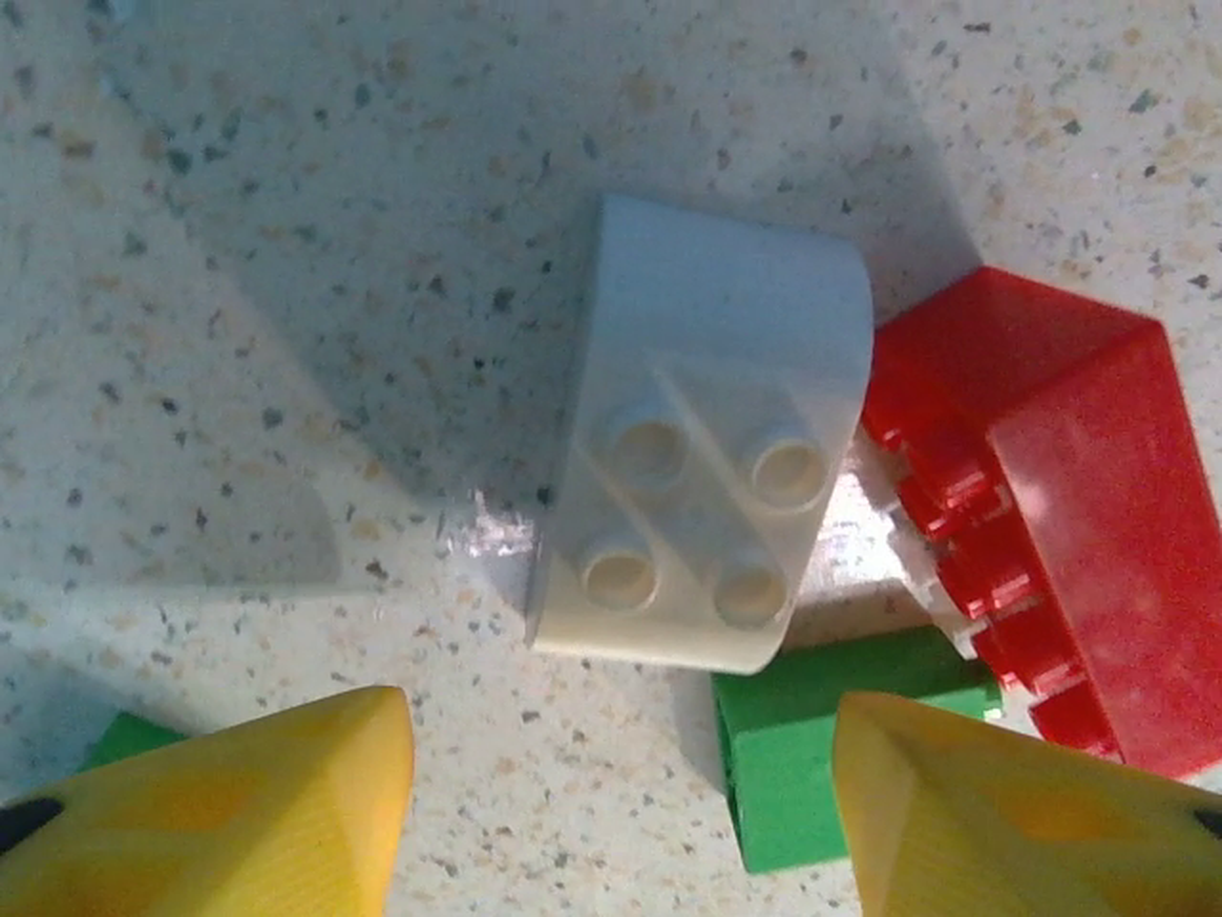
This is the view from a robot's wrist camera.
> How long would the white lego at column 732, row 329 be if I held it up to a ruler?
~5.6 cm
> For my depth test, please say which of the red lego at column 1028, row 400 and the green brick at column 778, row 711 is the farther object.
The green brick
> Kindly provide the distance between the green brick at column 778, row 711 and the white lego at column 732, row 329.
~6.0 cm
> Grasp planning: width of the white lego at column 732, row 329?
~3.0 cm
